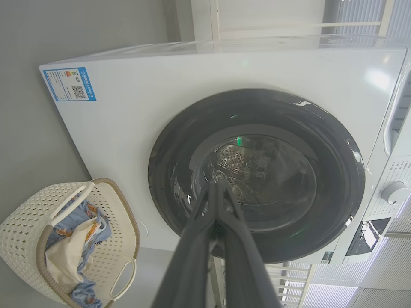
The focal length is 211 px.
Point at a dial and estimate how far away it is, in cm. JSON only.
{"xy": [394, 192], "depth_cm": 46.7}
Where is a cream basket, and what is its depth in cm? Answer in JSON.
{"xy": [20, 223], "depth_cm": 35.6}
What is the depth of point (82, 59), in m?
0.408
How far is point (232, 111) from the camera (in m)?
0.393
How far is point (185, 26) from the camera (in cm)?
104.8
